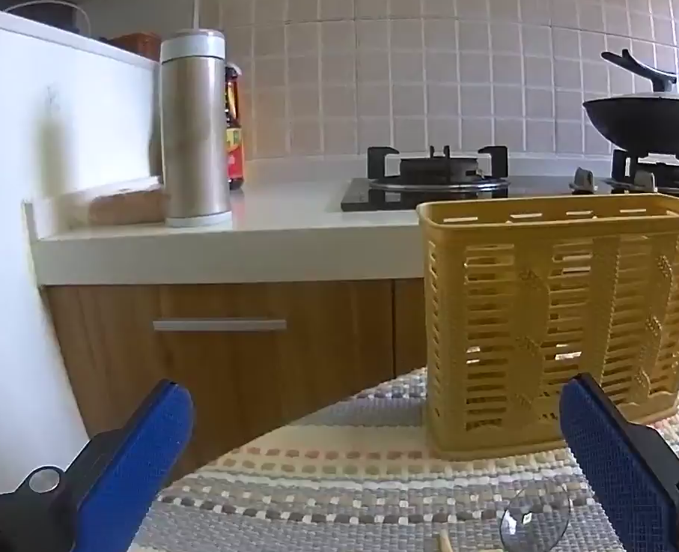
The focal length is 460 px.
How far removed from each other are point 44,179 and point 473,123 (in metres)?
0.829

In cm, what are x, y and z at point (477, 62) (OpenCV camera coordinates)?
(29.7, -46.5, 89.3)

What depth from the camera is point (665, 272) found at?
0.703ft

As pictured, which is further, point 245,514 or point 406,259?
point 406,259

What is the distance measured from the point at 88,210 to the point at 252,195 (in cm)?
27.5

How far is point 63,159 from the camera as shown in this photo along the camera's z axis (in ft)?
1.604

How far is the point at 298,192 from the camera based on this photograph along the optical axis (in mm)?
708

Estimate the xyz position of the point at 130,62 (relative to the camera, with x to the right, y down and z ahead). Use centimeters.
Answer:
(-34.8, -34.1, 63.7)

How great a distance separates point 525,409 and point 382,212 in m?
0.287

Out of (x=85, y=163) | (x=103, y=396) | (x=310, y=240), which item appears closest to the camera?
(x=310, y=240)

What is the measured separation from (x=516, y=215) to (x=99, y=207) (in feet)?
1.498

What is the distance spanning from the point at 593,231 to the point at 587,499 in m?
0.148

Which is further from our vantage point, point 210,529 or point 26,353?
point 26,353

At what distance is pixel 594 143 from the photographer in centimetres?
91.9

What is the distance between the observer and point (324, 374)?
1.528 feet

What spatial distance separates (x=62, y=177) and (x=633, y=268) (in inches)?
23.26

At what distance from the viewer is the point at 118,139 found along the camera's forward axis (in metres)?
0.632

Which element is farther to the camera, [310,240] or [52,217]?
[52,217]

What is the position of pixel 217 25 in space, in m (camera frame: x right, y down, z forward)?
(-0.285, -0.556, 0.901)

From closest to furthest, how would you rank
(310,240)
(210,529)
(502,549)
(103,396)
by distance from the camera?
(502,549), (210,529), (310,240), (103,396)

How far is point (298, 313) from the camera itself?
0.444 meters

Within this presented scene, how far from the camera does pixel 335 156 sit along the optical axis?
3.183ft

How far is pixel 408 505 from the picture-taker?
228 millimetres
